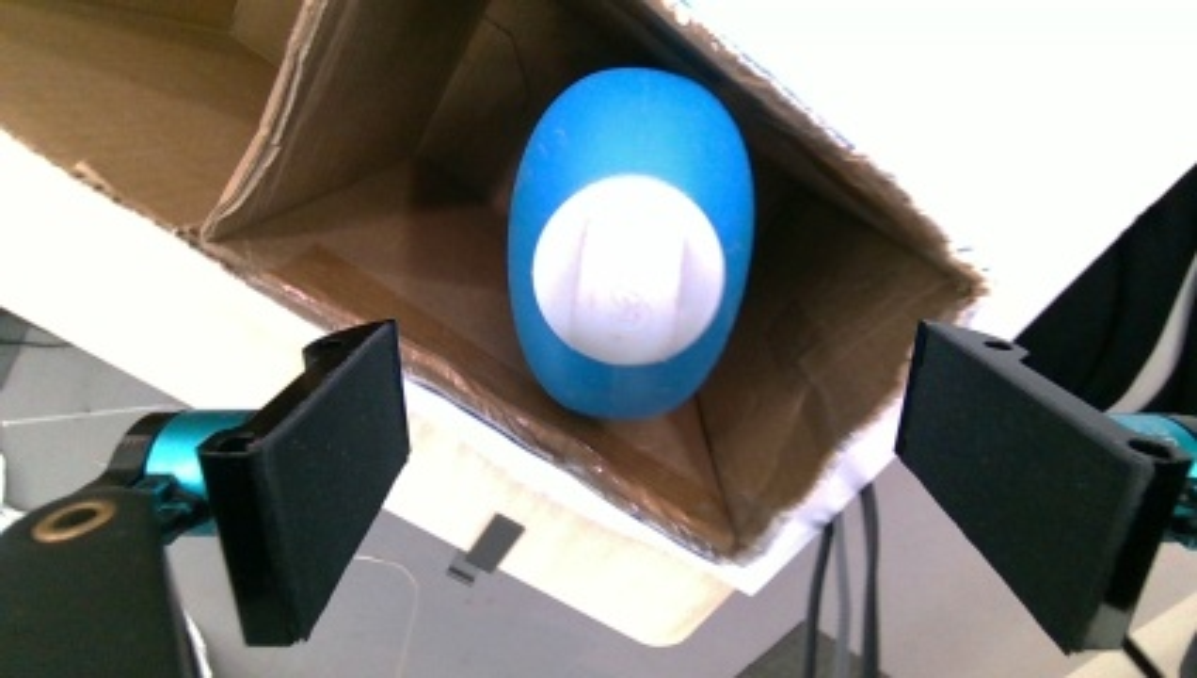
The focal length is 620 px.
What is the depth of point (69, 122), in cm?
14.1
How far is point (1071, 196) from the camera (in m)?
0.282
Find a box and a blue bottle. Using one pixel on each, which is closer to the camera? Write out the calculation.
Box: pixel (306, 128), depth ≈ 14.2 cm
Blue bottle: pixel (630, 233), depth ≈ 9.7 cm
Compare the depths: 9.7 < 14.2
Answer: blue bottle
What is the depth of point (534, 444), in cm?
15.5
